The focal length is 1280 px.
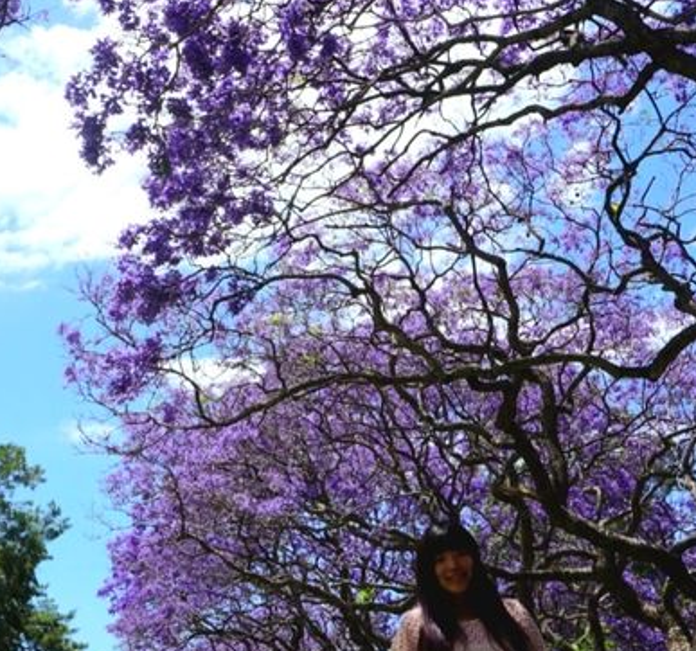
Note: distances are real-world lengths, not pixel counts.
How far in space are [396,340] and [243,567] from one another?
5.91m

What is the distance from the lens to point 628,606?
976 cm

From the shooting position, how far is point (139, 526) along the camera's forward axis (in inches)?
641

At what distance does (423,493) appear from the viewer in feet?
41.9

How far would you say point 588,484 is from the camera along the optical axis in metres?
13.4

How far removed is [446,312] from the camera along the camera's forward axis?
13972 mm

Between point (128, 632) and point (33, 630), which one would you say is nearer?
point (128, 632)

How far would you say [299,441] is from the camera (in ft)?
46.8

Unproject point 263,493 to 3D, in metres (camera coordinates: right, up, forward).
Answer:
(-0.98, -1.94, 14.80)

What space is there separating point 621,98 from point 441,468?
768 cm

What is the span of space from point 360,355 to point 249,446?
1.72 metres

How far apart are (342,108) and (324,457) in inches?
256

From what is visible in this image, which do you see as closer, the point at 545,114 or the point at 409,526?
the point at 545,114

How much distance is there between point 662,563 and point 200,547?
7.91 meters

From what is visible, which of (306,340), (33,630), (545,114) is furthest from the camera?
(33,630)

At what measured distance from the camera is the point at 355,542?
16.1 metres

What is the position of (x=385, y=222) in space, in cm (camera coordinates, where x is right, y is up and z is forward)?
(34, 94, 1159)

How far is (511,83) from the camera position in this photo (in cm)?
734

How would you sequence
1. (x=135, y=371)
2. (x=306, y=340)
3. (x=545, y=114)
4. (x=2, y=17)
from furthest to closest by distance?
(x=306, y=340) > (x=135, y=371) > (x=545, y=114) > (x=2, y=17)

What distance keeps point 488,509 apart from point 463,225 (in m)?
4.32

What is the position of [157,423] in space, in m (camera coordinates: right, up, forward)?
(-1.94, -1.00, 13.01)

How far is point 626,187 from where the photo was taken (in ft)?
32.2

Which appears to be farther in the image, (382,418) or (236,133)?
(382,418)
